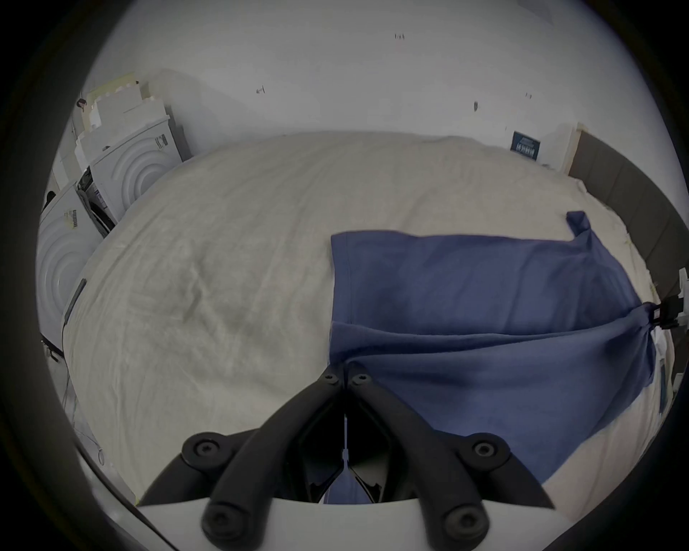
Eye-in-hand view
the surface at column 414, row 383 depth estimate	13.8cm
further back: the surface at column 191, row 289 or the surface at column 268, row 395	The surface at column 191, row 289
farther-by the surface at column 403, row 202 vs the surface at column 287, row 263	6.4cm
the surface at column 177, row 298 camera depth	20.1cm
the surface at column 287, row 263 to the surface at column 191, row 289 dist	13.3cm
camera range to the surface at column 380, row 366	14.1cm
